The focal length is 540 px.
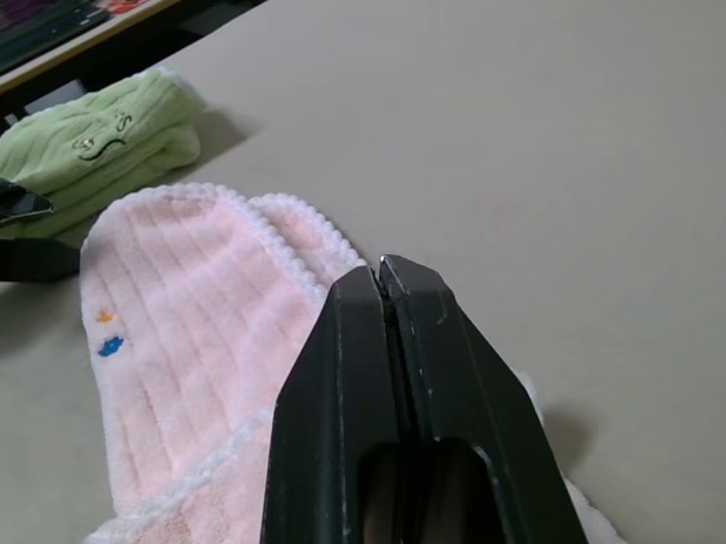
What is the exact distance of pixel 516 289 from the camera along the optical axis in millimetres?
209

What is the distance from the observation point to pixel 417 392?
6.5 cm

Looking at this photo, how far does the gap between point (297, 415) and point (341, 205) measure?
0.745 ft

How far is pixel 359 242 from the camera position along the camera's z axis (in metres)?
0.259

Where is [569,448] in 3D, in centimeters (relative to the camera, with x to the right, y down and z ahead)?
(5.9, 5.0, 16.0)

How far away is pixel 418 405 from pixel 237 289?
0.190 m

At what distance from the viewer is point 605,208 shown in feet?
0.738

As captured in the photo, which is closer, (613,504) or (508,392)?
(508,392)

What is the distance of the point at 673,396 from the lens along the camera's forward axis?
163mm

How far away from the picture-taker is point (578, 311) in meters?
0.194

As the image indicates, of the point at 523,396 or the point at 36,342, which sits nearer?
the point at 523,396

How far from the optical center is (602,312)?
0.190 metres

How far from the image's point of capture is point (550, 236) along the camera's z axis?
0.223m

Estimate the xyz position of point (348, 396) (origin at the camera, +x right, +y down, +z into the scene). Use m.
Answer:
(-0.002, 0.014, 0.062)

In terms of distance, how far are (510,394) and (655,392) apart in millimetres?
121

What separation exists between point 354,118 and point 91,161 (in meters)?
0.180

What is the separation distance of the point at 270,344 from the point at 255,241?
79mm

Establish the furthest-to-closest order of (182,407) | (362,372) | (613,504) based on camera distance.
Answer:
(182,407) > (613,504) > (362,372)

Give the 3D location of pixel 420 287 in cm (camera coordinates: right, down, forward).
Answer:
(0.8, 0.2, 8.0)

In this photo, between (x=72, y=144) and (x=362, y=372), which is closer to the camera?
(x=362, y=372)

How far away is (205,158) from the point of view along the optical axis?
0.385 metres

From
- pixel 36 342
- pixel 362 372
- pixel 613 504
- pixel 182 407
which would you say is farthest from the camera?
pixel 36 342

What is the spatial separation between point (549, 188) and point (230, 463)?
0.174m
